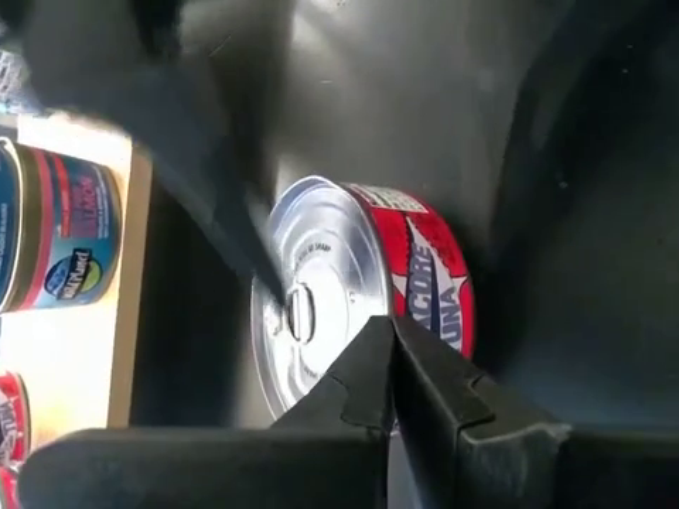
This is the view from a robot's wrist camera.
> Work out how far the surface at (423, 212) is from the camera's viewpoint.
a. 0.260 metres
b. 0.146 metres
b
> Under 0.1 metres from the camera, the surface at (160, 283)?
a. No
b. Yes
a
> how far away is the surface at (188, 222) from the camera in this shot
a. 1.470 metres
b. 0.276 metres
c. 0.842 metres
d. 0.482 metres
b
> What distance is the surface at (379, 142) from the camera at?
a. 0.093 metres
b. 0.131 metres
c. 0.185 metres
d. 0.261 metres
c
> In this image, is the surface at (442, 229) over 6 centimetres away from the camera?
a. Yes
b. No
a
